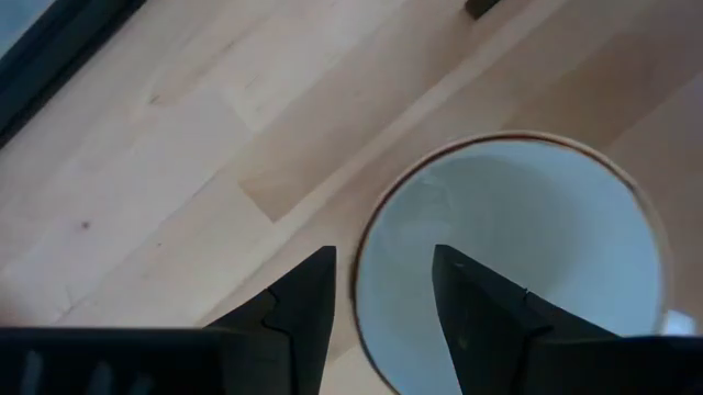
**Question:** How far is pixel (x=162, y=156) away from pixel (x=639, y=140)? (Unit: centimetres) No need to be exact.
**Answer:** Around 28 cm.

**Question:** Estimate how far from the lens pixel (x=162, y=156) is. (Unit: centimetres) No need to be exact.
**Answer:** Around 21 cm.

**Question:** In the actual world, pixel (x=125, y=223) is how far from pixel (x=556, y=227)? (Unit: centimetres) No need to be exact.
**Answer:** Around 26 cm.

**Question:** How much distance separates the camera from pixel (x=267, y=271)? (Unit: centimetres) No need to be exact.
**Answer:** Around 22 cm.

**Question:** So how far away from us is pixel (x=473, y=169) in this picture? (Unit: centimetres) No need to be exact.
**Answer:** Around 21 cm.

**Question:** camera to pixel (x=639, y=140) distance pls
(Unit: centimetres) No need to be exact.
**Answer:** Around 21 cm.

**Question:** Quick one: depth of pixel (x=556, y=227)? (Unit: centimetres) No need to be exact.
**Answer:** Around 22 cm.

